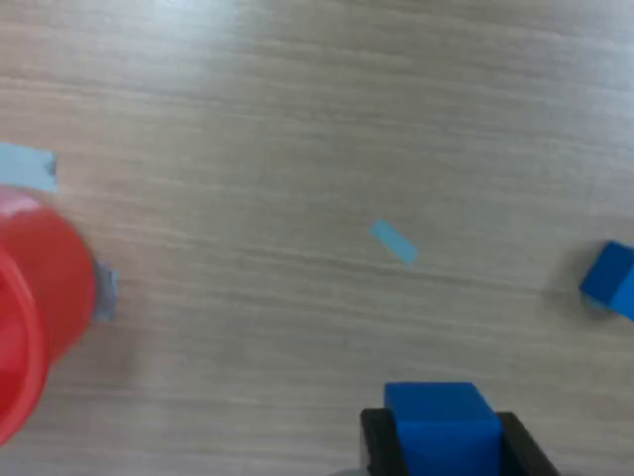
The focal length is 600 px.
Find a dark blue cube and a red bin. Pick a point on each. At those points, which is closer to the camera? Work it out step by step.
Dark blue cube: pixel (448, 428), depth ≈ 14.8 cm
Red bin: pixel (47, 275), depth ≈ 20.4 cm
Comparison: 14.8 < 20.4
Answer: dark blue cube
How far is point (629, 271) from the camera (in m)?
0.238
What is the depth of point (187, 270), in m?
0.261
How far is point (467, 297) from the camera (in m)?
0.265
